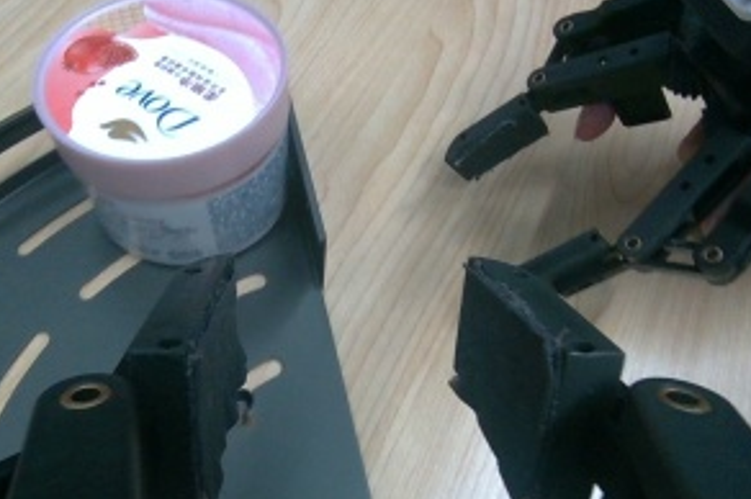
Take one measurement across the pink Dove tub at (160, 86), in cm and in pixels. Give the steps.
Actual span ≈ 8.6 cm
Opposite edges: (47, 127), (286, 127)
Apparent span = 286 − 47 = 239 px
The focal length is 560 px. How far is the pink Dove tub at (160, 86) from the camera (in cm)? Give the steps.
Distance = focal length × actual span / apparent span = 560 × 8.6 / 239 = 20.2 cm
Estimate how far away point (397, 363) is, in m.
0.227
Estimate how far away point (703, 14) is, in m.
0.178
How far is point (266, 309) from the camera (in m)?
0.238
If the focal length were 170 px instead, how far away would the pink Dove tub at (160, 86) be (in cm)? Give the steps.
Distance = focal length × actual span / apparent span = 170 × 8.6 / 239 = 6.1 cm
